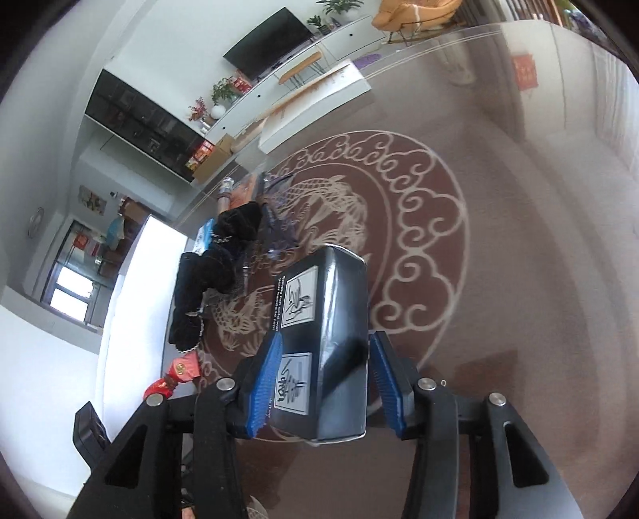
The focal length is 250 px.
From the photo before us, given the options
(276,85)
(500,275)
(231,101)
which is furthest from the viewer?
(231,101)

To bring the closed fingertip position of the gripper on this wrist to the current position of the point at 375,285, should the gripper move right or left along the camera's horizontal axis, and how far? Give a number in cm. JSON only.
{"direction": "right", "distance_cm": 3.4}

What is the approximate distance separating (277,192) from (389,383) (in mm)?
275

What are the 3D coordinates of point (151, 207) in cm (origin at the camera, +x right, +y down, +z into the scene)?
(-318.4, -124.8, 362.7)

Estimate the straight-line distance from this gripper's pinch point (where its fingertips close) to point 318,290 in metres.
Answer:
0.03

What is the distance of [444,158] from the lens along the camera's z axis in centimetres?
16.7

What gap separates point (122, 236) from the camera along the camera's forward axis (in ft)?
10.33

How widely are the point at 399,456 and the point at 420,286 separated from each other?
0.10 m

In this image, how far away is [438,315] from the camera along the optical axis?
5.11 inches

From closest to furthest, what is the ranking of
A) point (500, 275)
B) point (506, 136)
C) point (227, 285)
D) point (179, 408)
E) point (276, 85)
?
point (179, 408), point (500, 275), point (506, 136), point (227, 285), point (276, 85)

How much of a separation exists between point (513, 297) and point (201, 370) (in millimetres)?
313

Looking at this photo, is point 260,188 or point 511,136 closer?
point 511,136

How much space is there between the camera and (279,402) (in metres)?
0.12

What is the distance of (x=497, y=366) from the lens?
0.10 metres

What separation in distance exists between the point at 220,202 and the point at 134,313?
238 millimetres

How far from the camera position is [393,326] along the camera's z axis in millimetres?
145

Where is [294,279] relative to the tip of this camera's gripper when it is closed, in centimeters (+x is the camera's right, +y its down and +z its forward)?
(-1.9, -3.3, 2.1)

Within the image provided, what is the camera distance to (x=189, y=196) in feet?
10.15

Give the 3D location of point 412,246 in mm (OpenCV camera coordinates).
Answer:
(60, -19, 157)

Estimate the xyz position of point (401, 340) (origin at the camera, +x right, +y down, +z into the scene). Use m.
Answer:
(0.047, 0.040, 0.138)

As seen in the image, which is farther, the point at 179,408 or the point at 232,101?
the point at 232,101

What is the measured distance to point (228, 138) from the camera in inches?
98.99

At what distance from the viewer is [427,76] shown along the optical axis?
221 millimetres

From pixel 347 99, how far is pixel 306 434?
1.299 ft

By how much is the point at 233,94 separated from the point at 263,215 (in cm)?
298.0

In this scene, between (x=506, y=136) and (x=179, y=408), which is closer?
(x=179, y=408)

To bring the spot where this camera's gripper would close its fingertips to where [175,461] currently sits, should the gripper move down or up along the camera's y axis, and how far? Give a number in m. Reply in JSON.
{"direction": "down", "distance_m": 0.024}
